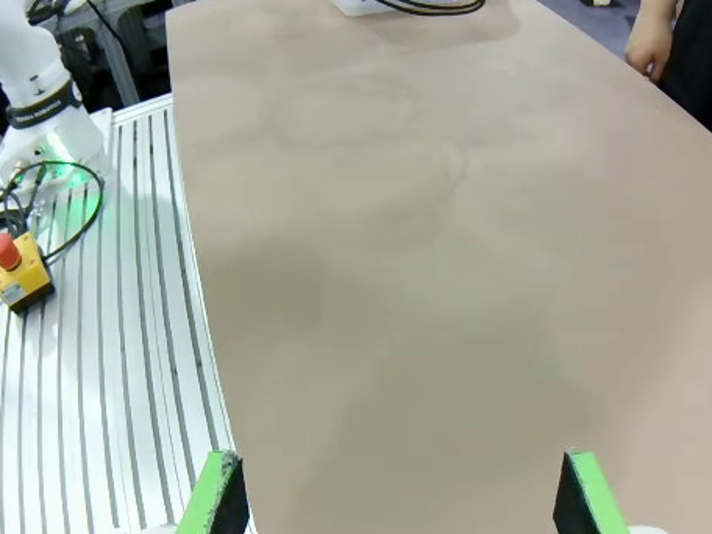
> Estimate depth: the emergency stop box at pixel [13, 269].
65.9 cm.
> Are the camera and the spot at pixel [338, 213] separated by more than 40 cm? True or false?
True.
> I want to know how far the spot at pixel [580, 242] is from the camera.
47.0 cm.
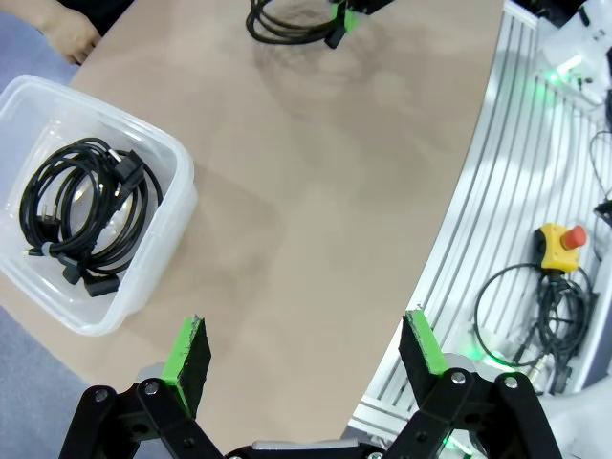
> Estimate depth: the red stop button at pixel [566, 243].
48.4 cm.
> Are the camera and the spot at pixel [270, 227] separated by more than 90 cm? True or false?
False.
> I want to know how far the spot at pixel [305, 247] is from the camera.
40.1 cm.
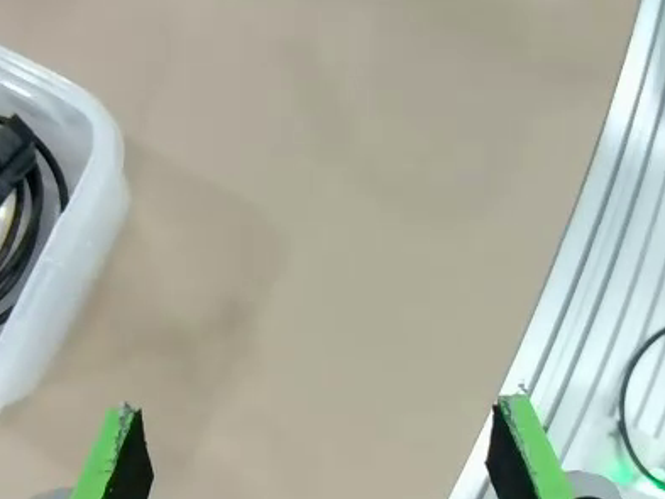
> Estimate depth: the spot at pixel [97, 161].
29.5 cm.
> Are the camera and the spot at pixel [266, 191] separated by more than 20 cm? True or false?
True.
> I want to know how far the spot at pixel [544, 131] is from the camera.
42.8 cm.
